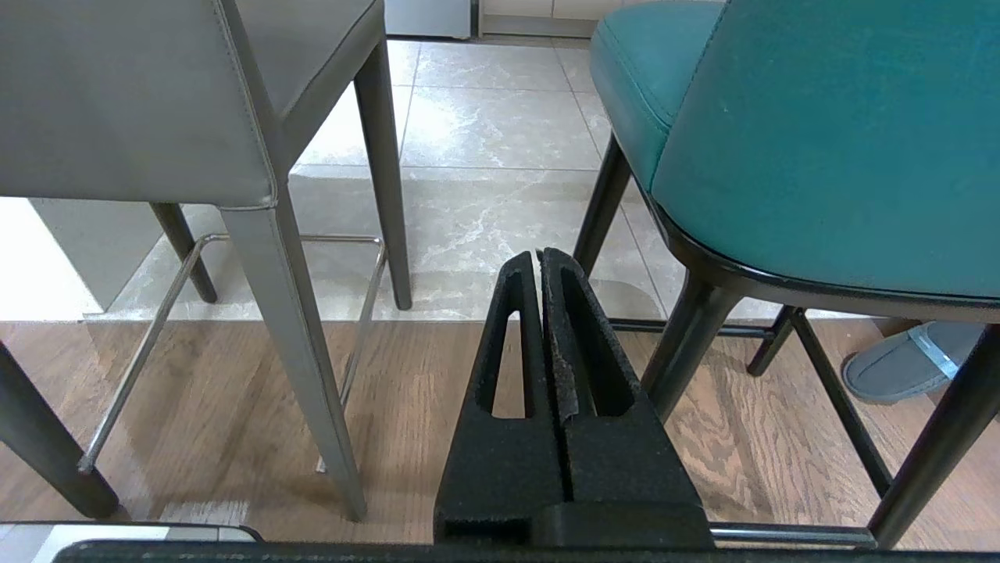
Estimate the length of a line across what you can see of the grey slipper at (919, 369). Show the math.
True span: about 10.6 cm
Opposite edges: (904, 331), (929, 392)
Apparent span = sqrt((929 - 904)^2 + (392 - 331)^2) = 66 px
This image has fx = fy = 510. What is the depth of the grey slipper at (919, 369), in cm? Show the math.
Depth = focal length * true span / apparent span = 510 * 10.6 / 66 = 81.9 cm
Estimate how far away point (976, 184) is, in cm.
23.2
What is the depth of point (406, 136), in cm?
149.6
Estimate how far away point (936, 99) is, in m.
0.209
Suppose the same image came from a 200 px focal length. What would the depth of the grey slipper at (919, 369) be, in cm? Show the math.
Depth = focal length * true span / apparent span = 200 * 10.6 / 66 = 32.1 cm
